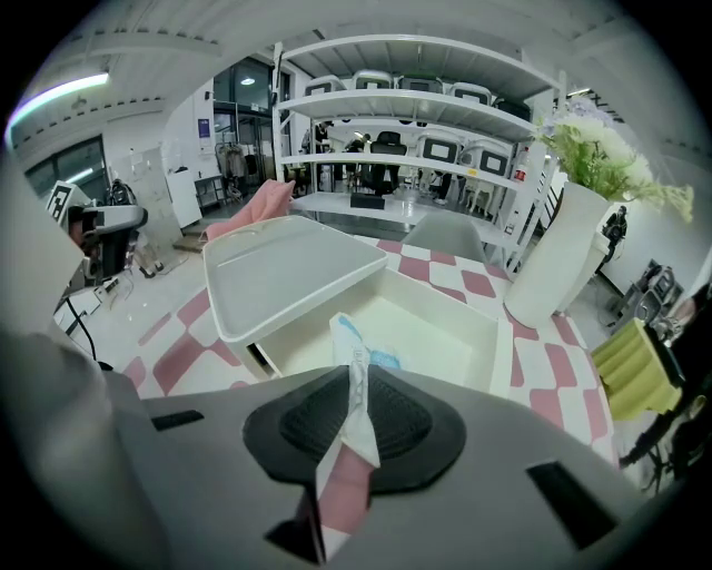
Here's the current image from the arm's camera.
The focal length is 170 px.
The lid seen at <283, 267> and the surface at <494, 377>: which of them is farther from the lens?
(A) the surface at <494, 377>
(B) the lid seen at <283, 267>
B
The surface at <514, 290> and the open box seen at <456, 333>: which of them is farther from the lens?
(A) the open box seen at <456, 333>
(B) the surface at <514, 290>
B
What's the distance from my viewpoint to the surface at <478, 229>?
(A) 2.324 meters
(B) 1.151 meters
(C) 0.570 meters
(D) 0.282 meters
B
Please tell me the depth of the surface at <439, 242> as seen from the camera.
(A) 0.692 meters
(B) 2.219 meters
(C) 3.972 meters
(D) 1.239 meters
A
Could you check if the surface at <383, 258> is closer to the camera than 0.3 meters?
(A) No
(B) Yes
B
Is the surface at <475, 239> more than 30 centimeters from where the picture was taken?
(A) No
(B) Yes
B
